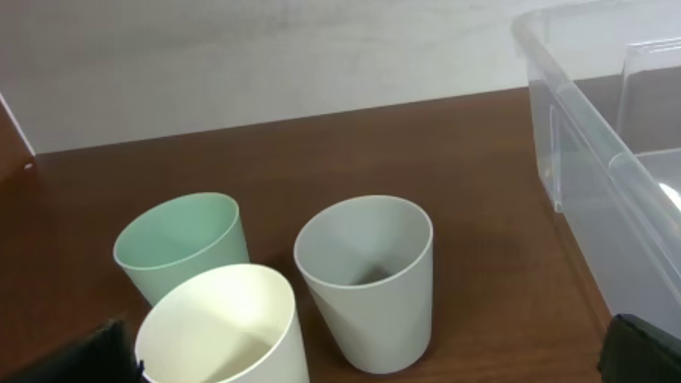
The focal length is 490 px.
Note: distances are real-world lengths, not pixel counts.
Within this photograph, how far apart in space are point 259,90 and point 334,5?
0.150 m

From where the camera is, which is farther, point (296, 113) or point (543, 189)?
point (296, 113)

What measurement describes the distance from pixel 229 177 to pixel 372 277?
0.279m

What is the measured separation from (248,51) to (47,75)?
0.924 feet

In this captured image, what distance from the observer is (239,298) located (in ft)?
0.897

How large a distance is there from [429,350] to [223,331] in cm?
12.2

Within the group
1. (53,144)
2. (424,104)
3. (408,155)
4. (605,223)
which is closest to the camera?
(605,223)

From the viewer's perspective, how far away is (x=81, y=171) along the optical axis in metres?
0.650

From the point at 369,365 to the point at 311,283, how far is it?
72mm

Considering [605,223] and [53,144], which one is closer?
[605,223]

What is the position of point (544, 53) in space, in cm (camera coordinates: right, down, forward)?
(13.3, -9.0, 30.4)

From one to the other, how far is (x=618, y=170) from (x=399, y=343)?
0.146m

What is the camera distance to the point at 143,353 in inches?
9.31

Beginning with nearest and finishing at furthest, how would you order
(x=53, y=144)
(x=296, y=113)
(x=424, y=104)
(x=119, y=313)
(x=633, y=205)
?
(x=633, y=205) → (x=119, y=313) → (x=424, y=104) → (x=296, y=113) → (x=53, y=144)

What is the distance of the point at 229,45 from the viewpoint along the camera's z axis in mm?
616

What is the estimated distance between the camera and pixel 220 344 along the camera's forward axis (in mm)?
282

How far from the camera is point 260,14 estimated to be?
590mm

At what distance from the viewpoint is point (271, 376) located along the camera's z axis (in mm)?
220

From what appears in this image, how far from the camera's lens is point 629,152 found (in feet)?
0.654

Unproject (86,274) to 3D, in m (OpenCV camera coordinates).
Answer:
(-0.224, 0.073, 0.448)

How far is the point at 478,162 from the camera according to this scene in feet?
1.531

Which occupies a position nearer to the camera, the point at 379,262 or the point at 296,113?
the point at 379,262

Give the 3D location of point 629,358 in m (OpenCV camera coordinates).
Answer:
(0.051, 0.030, 0.084)
